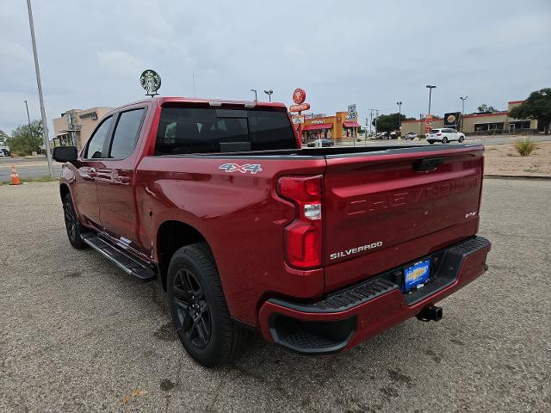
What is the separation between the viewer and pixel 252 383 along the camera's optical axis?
2441 millimetres

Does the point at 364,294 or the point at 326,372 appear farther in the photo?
the point at 326,372

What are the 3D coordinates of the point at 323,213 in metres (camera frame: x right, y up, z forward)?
(0.23, -0.04, 1.83)

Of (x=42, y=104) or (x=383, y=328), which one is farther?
(x=42, y=104)

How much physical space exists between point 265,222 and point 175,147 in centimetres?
180

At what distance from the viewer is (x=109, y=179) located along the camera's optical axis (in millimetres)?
3703

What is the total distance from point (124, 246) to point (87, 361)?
132 centimetres

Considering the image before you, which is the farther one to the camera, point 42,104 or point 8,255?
point 42,104

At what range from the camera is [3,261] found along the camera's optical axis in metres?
5.09

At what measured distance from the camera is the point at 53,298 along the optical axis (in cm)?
379

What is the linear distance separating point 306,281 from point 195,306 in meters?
1.12

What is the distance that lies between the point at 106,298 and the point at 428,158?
3.21m

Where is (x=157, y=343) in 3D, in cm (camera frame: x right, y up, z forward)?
(-91, -105, 293)

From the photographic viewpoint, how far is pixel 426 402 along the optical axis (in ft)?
7.35

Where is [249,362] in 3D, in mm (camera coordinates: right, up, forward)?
(-183, -1090, 2662)

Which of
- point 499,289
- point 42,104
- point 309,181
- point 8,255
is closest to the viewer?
point 309,181

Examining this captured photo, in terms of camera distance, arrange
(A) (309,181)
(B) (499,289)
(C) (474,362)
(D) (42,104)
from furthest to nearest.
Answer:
(D) (42,104), (B) (499,289), (C) (474,362), (A) (309,181)

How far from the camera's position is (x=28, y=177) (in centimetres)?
1828

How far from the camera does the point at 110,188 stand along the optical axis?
374 cm

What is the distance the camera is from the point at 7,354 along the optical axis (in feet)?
9.24

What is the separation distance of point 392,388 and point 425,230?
1005mm

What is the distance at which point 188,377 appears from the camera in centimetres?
251

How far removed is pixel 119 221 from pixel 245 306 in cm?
215
